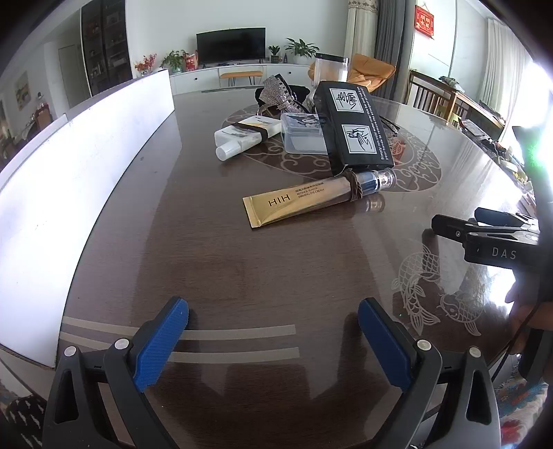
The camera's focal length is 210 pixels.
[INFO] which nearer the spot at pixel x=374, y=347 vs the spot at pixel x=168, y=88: the spot at pixel x=374, y=347
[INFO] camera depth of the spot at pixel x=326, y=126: 188 millimetres
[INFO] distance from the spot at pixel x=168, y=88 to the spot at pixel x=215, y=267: 411 millimetres
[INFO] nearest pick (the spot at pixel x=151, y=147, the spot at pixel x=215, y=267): the spot at pixel x=215, y=267
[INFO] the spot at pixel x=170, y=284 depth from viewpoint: 128 millimetres
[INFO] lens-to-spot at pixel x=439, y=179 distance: 223 millimetres
